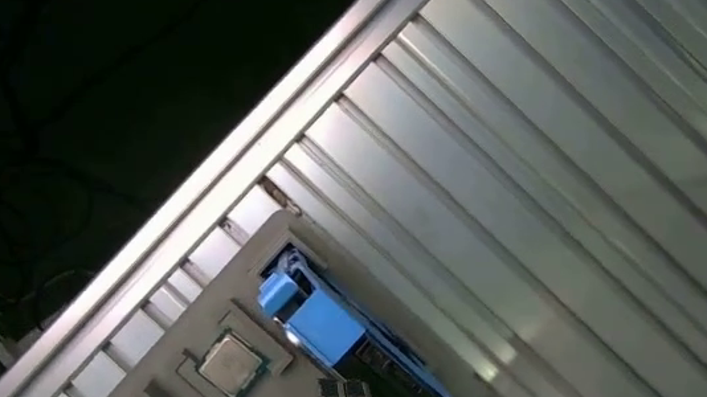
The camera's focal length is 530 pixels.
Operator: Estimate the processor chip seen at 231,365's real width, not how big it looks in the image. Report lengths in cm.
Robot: about 3.6 cm
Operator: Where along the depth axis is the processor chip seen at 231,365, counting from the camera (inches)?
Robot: about 13.7 in
